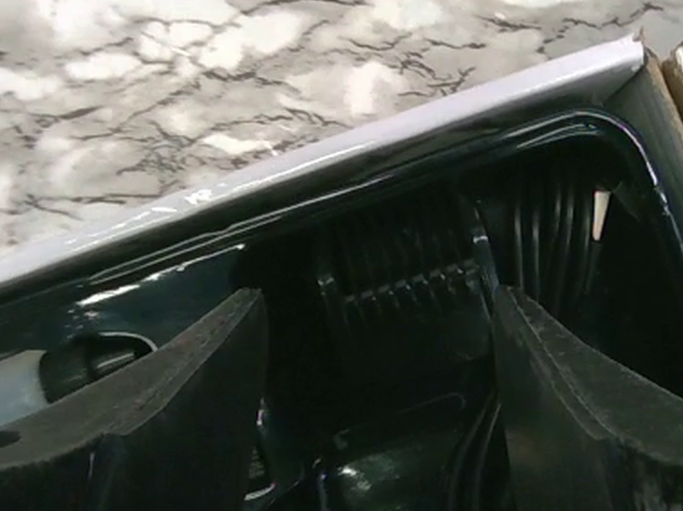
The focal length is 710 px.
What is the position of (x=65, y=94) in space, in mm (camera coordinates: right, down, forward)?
(-86, -51, 227)

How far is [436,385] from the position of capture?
17.4 centimetres

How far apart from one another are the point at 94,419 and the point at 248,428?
4.8 cm

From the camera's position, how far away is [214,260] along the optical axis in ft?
0.546

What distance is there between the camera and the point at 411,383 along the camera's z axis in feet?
0.570

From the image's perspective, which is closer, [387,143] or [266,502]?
[387,143]

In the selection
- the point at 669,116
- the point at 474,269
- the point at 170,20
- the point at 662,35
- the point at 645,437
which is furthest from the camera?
the point at 170,20

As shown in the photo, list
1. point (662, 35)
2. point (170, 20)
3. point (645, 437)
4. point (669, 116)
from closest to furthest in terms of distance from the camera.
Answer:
point (645, 437), point (669, 116), point (662, 35), point (170, 20)

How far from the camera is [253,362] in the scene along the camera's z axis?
0.134 meters

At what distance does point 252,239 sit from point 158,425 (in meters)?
0.082

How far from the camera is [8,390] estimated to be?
179 millimetres

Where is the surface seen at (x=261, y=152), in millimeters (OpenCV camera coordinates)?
(-24, -31, 217)

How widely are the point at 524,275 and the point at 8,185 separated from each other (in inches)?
6.54

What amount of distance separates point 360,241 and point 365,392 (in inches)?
1.48

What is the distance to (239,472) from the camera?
0.403 ft

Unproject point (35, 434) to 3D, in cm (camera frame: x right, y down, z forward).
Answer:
(-3.3, 1.9, 8.0)

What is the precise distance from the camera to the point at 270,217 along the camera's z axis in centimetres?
16.1

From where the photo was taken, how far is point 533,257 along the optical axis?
16.0 cm

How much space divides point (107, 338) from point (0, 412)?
0.033m

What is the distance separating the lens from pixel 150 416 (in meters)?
0.086

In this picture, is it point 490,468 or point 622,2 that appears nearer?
point 490,468

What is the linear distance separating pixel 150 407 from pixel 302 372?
0.287 feet

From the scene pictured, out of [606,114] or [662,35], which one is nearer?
[606,114]
